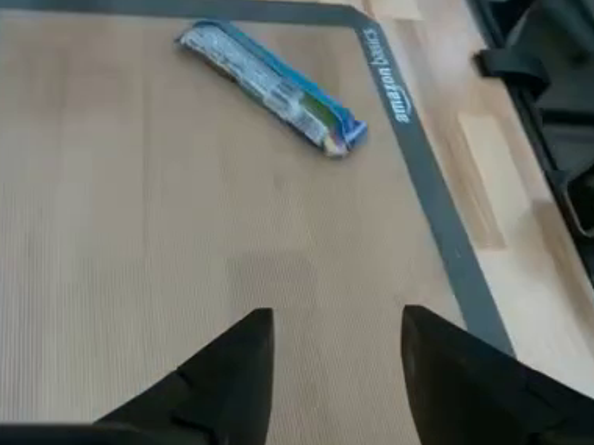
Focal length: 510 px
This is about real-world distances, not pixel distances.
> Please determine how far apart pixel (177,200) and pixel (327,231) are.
8.7 cm
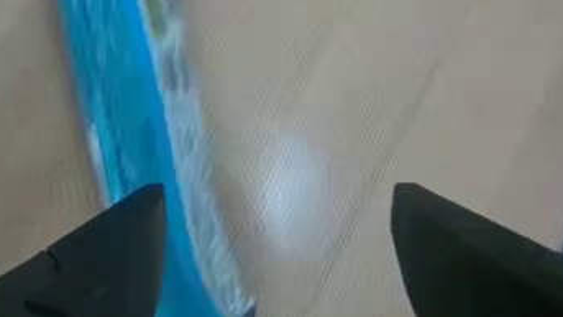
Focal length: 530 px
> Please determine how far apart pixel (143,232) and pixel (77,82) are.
9.0 cm
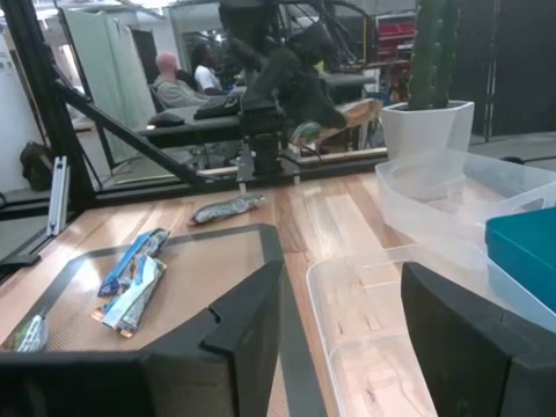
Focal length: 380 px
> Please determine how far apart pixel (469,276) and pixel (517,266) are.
7.4 cm
